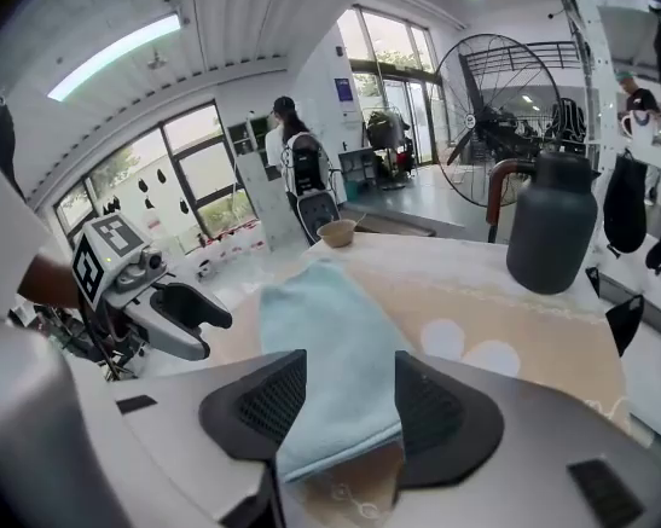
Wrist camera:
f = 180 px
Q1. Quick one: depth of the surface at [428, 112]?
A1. 368.1 centimetres

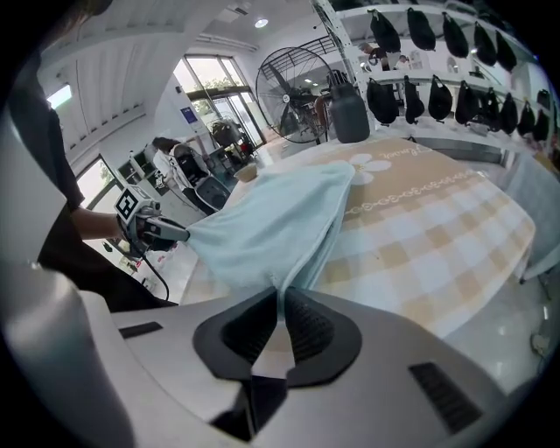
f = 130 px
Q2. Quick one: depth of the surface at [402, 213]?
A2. 15.9 centimetres

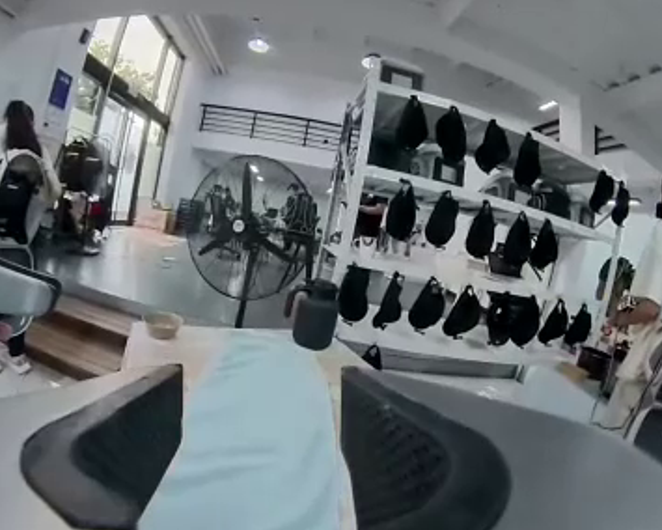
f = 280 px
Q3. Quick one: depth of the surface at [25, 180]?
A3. 80.6 centimetres

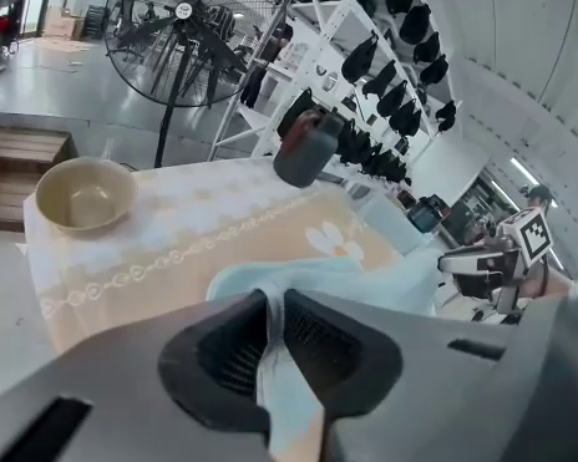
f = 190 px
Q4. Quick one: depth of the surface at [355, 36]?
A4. 71.0 centimetres

